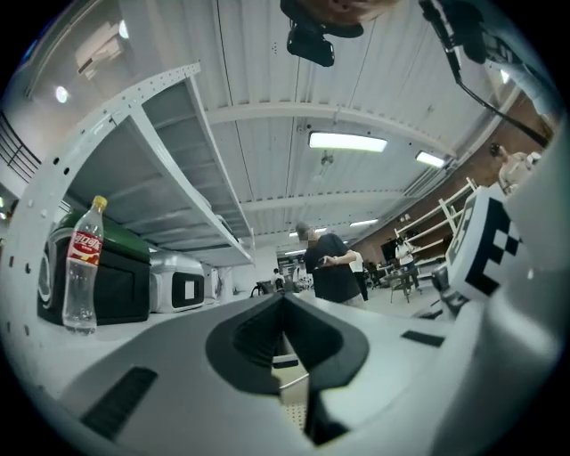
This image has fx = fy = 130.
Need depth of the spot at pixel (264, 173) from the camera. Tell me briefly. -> 2.23 m, roughly.
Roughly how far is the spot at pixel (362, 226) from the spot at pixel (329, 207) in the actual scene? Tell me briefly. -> Straight line: 2.27 m.
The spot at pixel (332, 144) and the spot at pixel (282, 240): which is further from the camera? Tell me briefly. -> The spot at pixel (282, 240), by depth.
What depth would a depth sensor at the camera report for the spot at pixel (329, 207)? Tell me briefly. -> It's 3.78 m away.
